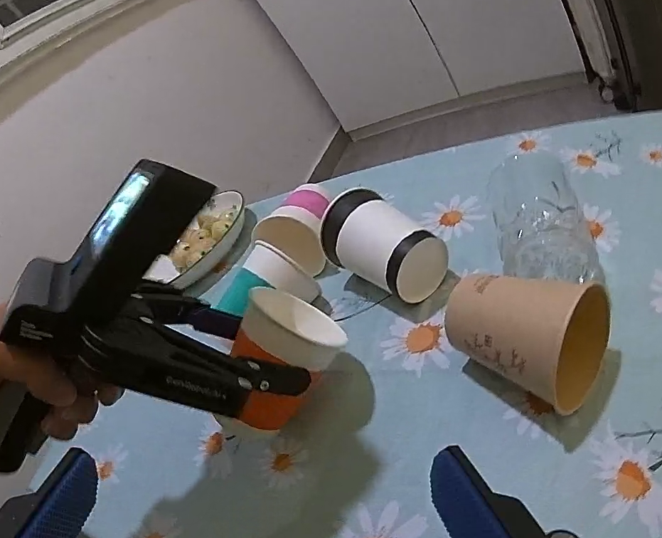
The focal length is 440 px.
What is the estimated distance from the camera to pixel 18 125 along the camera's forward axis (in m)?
0.70

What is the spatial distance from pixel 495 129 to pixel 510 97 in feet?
0.77

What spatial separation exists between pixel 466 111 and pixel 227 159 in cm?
90.8

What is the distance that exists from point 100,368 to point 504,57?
5.191ft

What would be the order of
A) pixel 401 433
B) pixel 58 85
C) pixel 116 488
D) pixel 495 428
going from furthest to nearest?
1. pixel 58 85
2. pixel 116 488
3. pixel 401 433
4. pixel 495 428

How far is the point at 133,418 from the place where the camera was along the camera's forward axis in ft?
1.34

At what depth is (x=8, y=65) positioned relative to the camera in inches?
26.40

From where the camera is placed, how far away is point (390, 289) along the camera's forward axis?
1.069 feet

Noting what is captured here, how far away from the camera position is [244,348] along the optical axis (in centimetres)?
26.6

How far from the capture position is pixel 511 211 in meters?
0.27

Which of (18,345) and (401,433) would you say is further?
(401,433)

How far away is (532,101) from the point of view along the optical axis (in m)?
1.35

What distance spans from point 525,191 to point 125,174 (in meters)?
0.90

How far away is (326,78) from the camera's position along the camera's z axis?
1612 millimetres

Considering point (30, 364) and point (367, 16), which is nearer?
point (30, 364)

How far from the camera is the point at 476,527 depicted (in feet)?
0.27

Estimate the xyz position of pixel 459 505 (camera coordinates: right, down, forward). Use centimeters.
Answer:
(3.4, 5.5, 9.2)

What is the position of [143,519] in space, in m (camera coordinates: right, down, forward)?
(-0.154, 0.208, 0.297)

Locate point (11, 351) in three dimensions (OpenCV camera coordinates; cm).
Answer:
(-15.0, 3.4, 16.3)

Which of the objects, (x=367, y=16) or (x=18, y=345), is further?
(x=367, y=16)

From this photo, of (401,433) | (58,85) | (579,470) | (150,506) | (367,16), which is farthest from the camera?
(367,16)

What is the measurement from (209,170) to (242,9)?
2.427 feet

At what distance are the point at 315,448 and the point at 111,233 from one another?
196 mm
